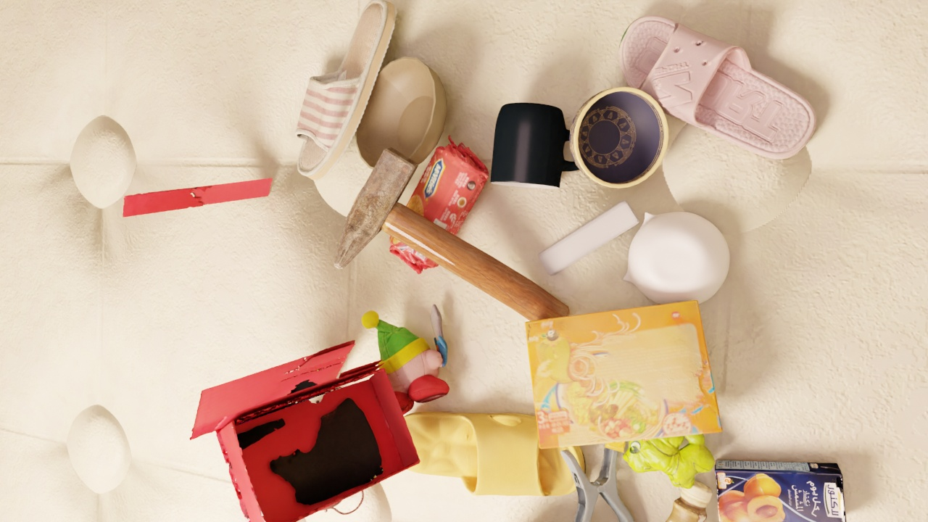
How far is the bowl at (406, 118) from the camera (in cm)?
87.4
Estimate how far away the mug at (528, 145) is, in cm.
81.1
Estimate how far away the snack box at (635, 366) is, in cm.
76.1
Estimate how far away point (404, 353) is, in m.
0.834
